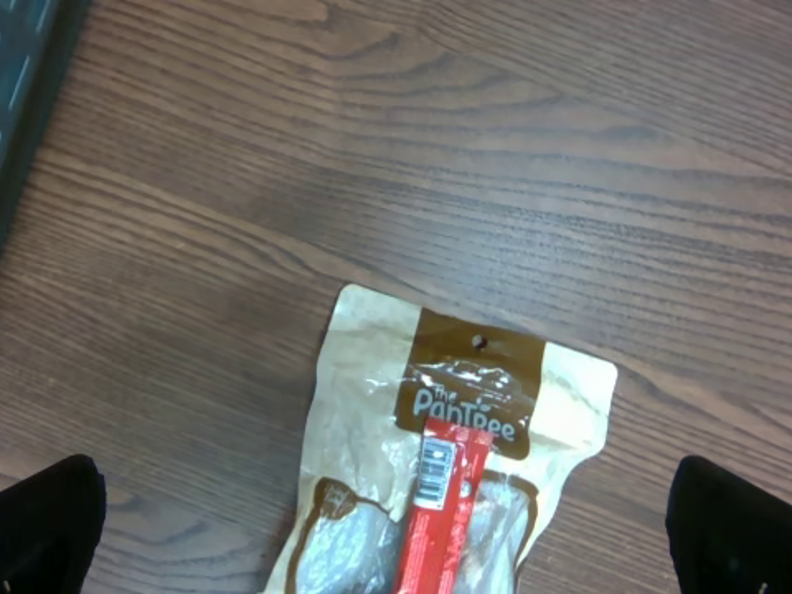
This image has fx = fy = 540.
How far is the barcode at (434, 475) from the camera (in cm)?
25.4
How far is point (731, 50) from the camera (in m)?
0.284
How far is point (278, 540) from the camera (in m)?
0.292
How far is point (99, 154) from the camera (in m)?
0.286
